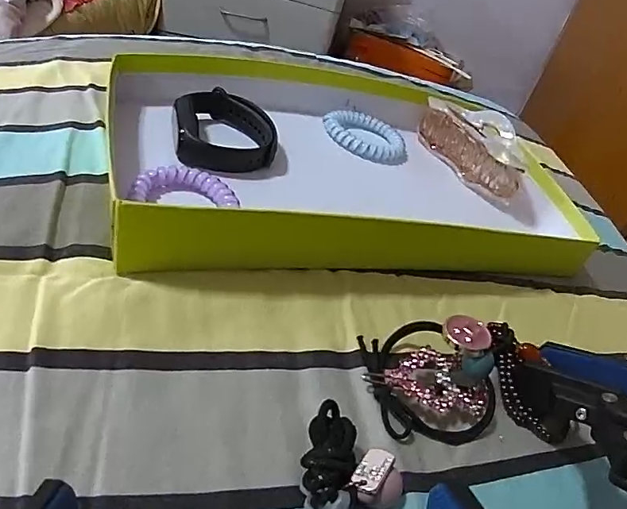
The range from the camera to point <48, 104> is 257 mm.
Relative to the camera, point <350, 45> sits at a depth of 1206 mm.
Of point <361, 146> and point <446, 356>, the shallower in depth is point <446, 356>.
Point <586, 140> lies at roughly 976 mm from the camera.
